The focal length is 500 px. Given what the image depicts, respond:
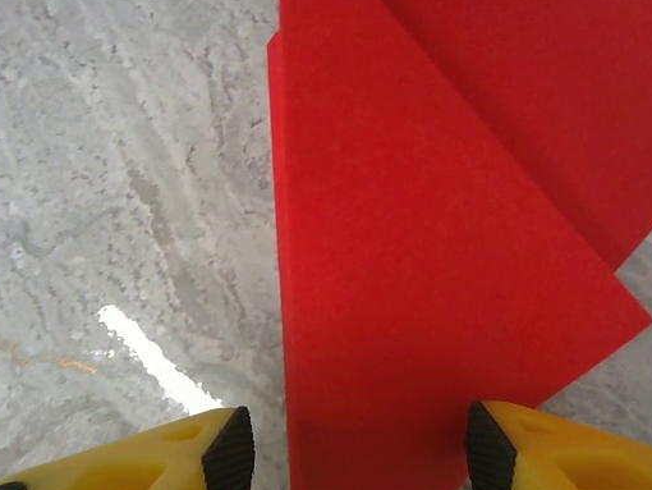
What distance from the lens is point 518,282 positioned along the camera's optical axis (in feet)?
0.337

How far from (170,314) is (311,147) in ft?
0.169

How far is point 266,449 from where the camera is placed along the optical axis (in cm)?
11.3

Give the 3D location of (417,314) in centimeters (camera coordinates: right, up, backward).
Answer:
(1.9, -1.5, -10.5)

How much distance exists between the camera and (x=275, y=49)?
0.123 m

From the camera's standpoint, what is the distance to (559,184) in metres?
0.105

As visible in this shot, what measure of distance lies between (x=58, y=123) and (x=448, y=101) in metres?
0.100

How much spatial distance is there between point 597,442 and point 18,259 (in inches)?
5.29

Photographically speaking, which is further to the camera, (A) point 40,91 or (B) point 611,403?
(A) point 40,91

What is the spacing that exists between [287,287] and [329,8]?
0.208 ft

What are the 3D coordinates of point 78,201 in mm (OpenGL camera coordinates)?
(-62, 11, -129)

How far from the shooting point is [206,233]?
12.1 centimetres

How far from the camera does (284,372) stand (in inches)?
4.48

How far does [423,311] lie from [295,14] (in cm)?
7.2

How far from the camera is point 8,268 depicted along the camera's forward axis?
0.131 metres

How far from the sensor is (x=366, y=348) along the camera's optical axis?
4.19 inches

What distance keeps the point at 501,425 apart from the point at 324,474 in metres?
0.045

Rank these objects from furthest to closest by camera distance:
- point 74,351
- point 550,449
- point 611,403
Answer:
1. point 74,351
2. point 611,403
3. point 550,449

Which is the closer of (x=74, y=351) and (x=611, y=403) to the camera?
(x=611, y=403)

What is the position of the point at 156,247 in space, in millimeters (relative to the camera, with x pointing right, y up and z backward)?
(-41, -1, -123)

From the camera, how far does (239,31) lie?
0.126 m

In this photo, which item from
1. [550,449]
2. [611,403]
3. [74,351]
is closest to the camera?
[550,449]
